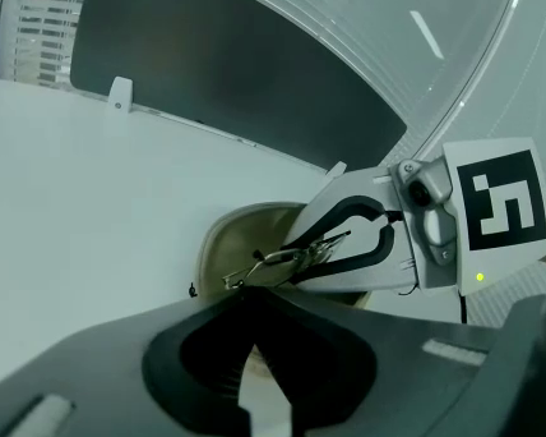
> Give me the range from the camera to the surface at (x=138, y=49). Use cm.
18
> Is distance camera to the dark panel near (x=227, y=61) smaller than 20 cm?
no
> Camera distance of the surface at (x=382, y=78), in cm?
38
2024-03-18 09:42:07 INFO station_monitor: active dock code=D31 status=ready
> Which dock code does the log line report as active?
The active dock code is D31.
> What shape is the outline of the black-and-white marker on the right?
The marker has a square outline.
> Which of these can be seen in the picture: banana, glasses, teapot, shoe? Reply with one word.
Glasses
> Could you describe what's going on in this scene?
A robot gripper with black-edged fingers is close to a pair of thin-framed glasses, above a beige container on a white table. Another gripper's dark fingers fill the bottom of the view, and a dark panel stands along the far edge of the table.
